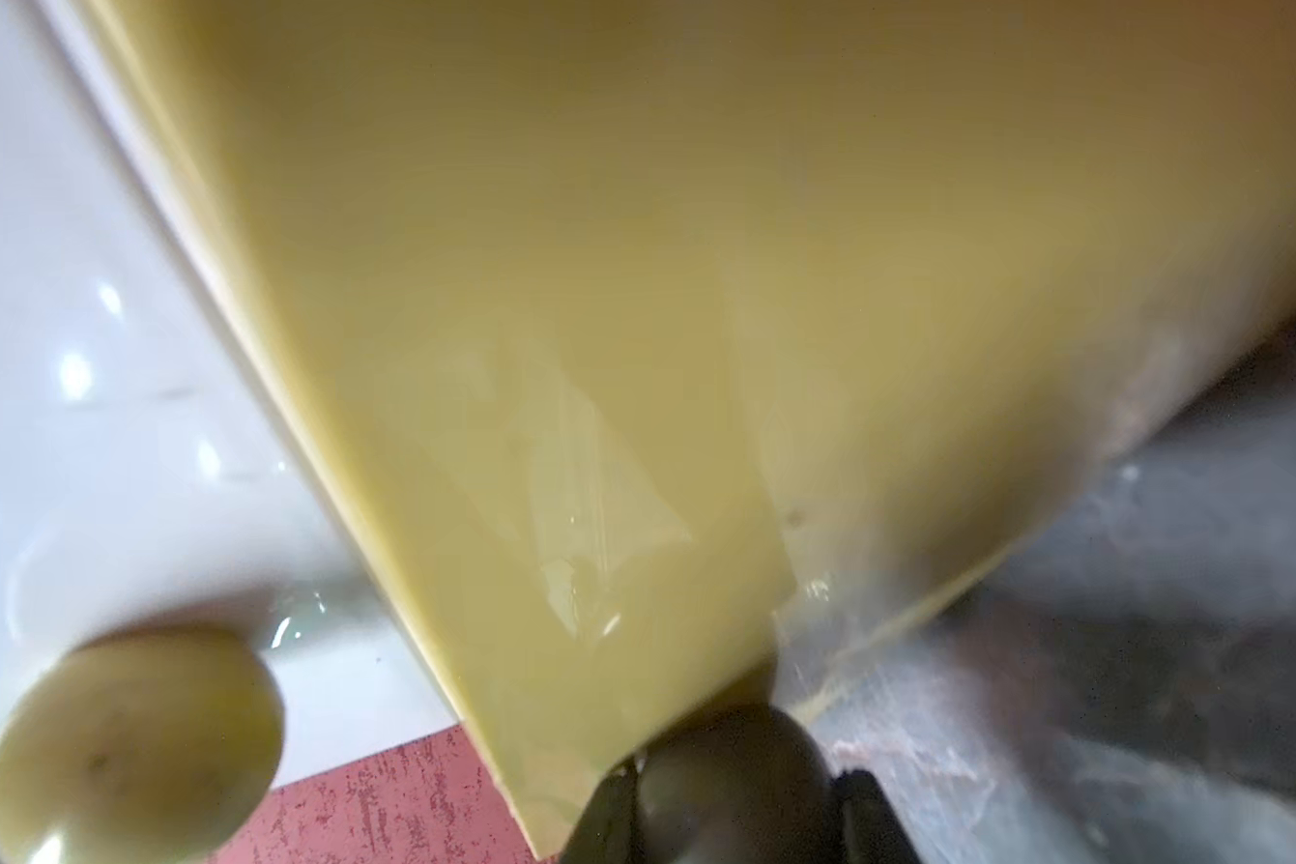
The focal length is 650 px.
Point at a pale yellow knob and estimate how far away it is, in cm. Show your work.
Pixel: (136, 754)
Edges: (44, 675), (216, 847)
Size in the image = sqrt((216 - 44)**2 + (847 - 675)**2) = 243 px
Real size ~ 2.7 cm
Distance = focal length * real size / size in the image = 650 * 2.7 / 243 = 7.2 cm
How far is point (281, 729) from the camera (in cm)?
8.8
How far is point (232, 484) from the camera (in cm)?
6.6
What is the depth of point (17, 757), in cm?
7.2
